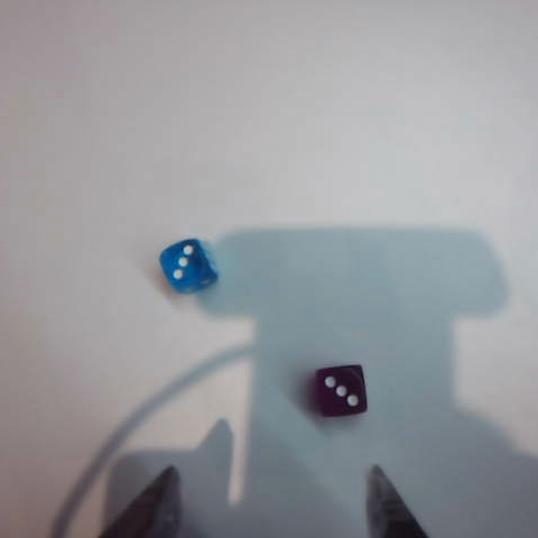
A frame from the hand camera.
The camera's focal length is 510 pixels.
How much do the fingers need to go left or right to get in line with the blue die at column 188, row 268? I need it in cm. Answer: 2.7 cm left
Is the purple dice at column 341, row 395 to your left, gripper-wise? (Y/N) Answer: N
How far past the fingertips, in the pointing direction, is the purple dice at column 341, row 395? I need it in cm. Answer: approximately 2.8 cm
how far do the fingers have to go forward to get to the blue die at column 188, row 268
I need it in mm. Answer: approximately 52 mm
